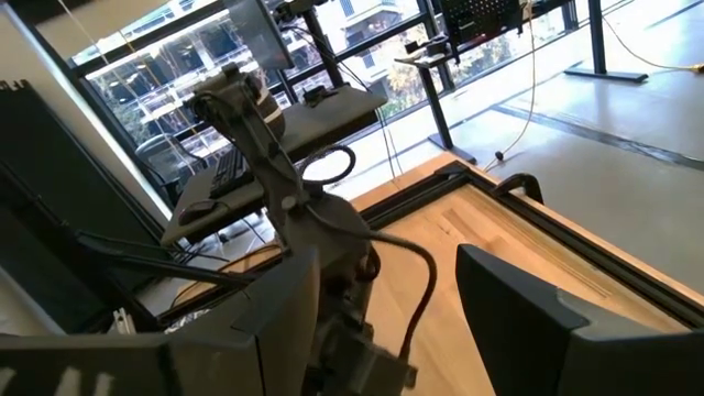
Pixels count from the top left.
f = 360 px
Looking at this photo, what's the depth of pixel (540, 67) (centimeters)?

Looks like 337.8 centimeters.

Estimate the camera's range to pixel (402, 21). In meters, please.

Estimated at 3.431 meters.

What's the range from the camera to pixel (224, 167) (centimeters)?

128.1 centimeters or so.

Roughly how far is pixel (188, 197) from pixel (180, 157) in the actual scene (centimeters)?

The distance is about 221.9 centimeters.

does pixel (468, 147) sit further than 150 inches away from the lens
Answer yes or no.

no

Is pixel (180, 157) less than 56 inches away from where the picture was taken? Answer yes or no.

no

